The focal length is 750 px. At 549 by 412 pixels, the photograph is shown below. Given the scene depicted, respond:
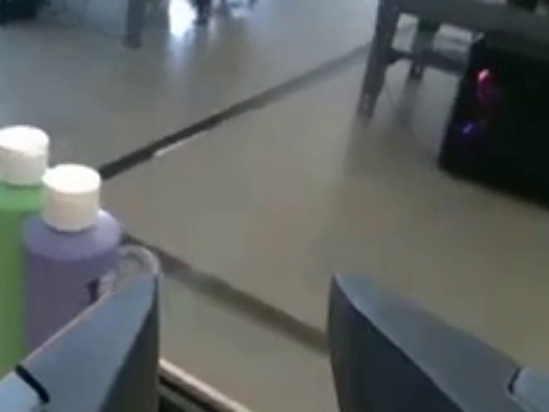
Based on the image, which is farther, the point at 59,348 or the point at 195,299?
the point at 195,299

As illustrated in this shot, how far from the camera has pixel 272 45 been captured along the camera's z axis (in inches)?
143.58

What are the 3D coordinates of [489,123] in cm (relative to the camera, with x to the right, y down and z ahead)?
(72.5, -28.5, 265.5)

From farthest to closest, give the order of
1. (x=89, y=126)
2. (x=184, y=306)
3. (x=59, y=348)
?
(x=89, y=126) → (x=184, y=306) → (x=59, y=348)

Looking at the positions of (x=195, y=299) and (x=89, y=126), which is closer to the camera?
(x=195, y=299)

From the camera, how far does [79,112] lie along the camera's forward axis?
2.663 meters

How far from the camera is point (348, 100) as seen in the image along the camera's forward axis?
3.201 m

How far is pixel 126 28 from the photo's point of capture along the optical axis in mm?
3419

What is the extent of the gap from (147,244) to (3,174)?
1686 millimetres

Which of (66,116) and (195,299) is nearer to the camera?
(195,299)

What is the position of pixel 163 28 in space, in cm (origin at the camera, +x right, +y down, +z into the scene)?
(-55.3, -87.0, 361.5)

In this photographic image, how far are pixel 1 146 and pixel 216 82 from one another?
2811mm

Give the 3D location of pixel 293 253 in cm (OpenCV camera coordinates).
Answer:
(4.4, 13.2, 214.5)

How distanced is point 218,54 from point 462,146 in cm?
123.8

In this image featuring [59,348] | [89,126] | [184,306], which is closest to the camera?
[59,348]

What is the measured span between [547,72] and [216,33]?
1683 mm

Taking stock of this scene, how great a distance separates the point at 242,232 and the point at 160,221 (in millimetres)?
237

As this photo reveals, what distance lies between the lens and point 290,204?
93.39 inches

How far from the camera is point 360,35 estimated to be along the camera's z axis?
12.881ft

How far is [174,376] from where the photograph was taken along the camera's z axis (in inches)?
17.95

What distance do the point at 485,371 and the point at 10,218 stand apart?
1.102ft

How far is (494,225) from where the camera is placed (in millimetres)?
2521

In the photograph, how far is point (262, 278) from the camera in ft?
6.585
